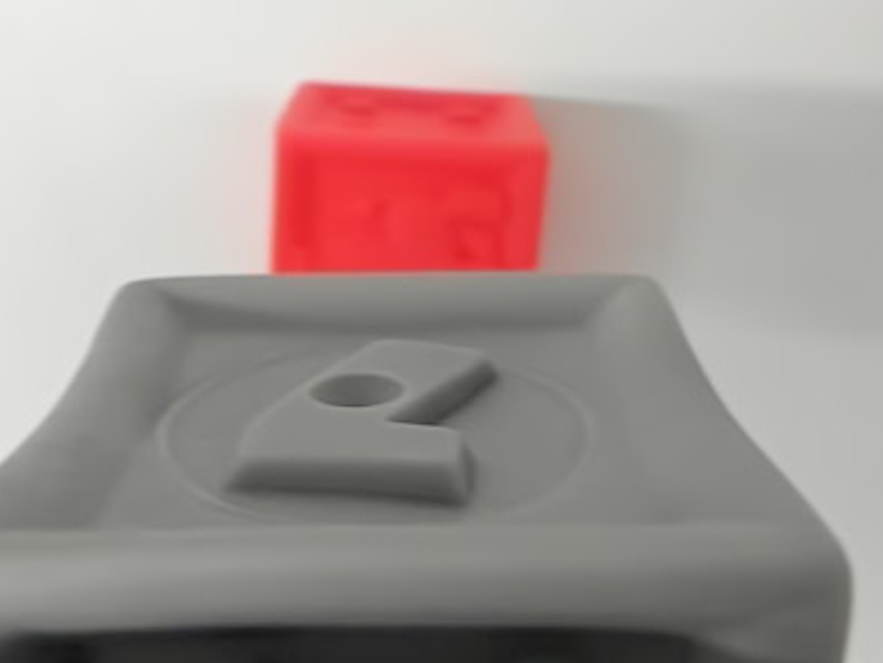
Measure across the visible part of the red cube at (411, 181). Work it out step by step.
Actual size ≈ 5.3 cm
Edge pixels: (278, 176), (545, 186)
Apparent size = √((545 - 278)² + (186 - 176)²) = 267 px
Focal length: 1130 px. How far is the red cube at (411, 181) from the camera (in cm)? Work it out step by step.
Depth = focal length · actual size / apparent size = 1130 · 5.3 / 267 = 22.4 cm
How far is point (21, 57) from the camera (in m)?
0.269
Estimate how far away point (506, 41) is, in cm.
26.9
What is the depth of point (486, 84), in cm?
27.2
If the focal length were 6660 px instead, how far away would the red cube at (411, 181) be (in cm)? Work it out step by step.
Depth = focal length · actual size / apparent size = 6660 · 5.3 / 267 = 132.2 cm
